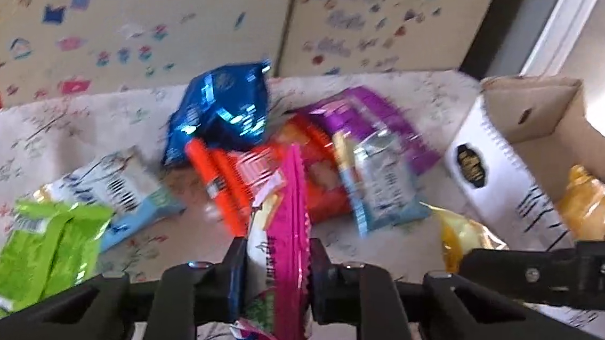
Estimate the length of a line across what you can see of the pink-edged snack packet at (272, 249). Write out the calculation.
Actual span ≈ 2.1 cm
Edges: (247, 249), (309, 251)
Span in the image = √((309 − 247)² + (251 − 249)²) = 62 px
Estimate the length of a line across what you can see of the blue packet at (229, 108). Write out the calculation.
Actual span ≈ 7.6 cm
Edges: (168, 123), (267, 100)
Span in the image = √((267 − 168)² + (123 − 100)²) = 102 px
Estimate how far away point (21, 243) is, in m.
0.192
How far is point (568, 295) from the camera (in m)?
0.081
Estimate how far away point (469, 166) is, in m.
0.299
